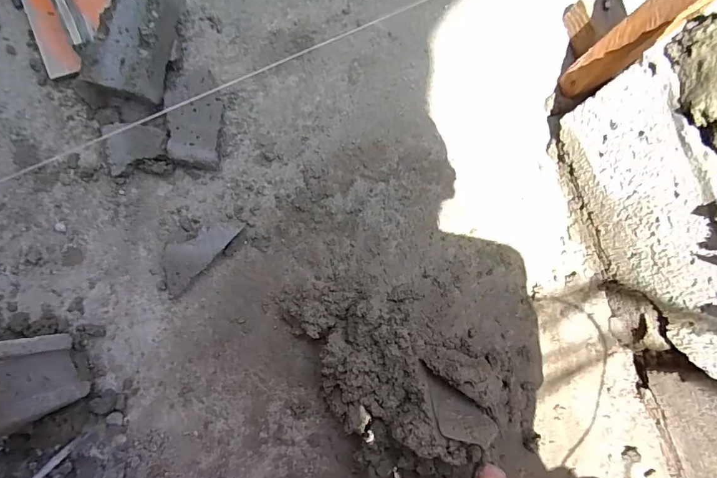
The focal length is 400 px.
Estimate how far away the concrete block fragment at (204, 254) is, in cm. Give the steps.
Edges: (242, 223), (170, 297)
Real span ≈ 15.4 cm
Span in pixels = √((242 − 170)² + (297 − 223)²) = 103 px
Distance from the camera = focal length × real span ÷ span in pixels = 400 × 15.4 ÷ 103 = 59.8 cm
